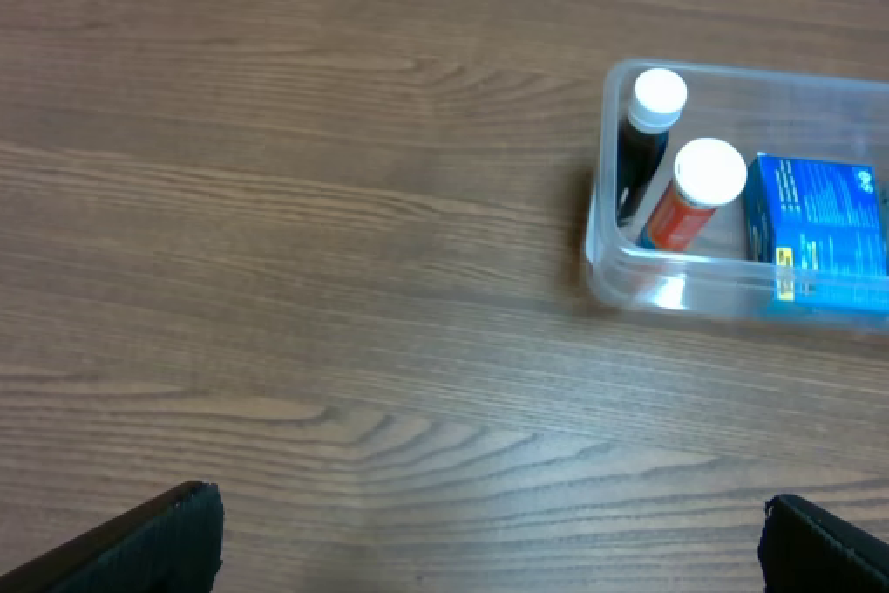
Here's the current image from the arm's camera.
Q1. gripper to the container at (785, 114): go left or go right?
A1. Right

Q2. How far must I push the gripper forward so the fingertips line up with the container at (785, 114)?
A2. Roughly 31.1 centimetres

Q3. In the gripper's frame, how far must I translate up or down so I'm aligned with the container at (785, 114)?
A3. 2.9 centimetres up

